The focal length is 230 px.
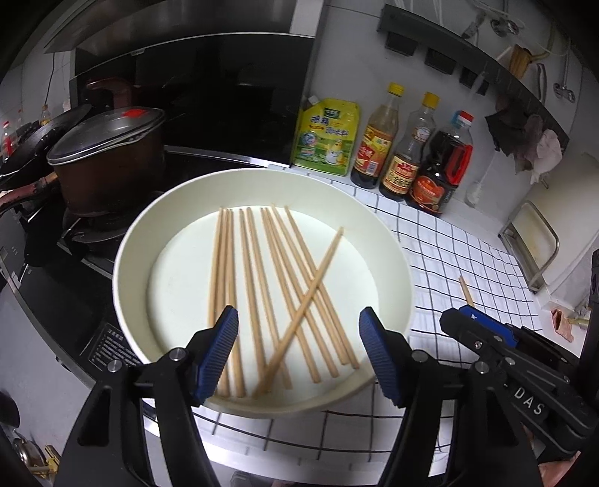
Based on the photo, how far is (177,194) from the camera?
0.798 ft

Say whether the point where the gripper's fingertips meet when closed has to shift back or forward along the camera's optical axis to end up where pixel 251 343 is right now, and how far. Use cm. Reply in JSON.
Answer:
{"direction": "forward", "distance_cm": 6.3}

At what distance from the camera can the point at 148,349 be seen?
5.34 inches

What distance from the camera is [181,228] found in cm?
27.0

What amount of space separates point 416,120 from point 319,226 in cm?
30.7

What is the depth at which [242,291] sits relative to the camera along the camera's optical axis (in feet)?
0.754

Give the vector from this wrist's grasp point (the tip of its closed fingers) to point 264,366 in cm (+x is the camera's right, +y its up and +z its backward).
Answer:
(-3.0, -6.6, -5.0)

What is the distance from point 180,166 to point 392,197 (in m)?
0.481

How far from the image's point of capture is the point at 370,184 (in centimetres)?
48.5

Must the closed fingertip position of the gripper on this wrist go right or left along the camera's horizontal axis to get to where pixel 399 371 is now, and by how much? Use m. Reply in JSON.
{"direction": "right", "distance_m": 0.037}

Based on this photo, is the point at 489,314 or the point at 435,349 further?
the point at 489,314

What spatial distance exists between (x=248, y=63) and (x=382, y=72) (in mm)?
280

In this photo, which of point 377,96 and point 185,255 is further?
point 377,96

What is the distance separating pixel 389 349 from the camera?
0.082 meters

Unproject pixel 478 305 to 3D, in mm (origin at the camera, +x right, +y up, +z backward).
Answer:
(321, -97, -309)

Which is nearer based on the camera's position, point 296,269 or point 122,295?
point 122,295

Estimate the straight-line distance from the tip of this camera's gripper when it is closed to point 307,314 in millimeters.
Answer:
98

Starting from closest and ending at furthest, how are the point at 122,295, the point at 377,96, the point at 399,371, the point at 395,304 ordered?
the point at 399,371 → the point at 122,295 → the point at 395,304 → the point at 377,96

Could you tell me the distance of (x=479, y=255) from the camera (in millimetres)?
401

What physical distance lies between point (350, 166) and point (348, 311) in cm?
39.2

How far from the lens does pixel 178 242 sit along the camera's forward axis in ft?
0.842

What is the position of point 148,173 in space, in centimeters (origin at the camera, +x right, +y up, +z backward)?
(-19.9, 10.2, -24.2)

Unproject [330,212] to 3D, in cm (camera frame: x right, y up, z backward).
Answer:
(4.4, 5.4, -31.7)

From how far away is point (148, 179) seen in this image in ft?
0.809

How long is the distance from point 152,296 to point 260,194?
0.655 ft

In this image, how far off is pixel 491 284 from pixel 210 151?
2.305 feet

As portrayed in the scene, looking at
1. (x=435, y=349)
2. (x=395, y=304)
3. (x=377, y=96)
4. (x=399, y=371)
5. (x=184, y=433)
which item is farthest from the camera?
(x=377, y=96)
